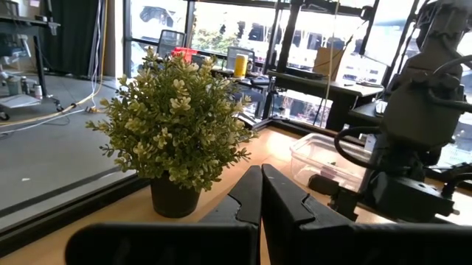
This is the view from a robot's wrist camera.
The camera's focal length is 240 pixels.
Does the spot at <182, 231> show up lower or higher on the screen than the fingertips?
lower
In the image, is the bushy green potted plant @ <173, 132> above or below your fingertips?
above
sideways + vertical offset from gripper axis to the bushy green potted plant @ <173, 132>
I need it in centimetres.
7.8 centimetres to the left, 2.7 centimetres down
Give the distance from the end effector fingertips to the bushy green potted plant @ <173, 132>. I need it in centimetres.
15.9 centimetres
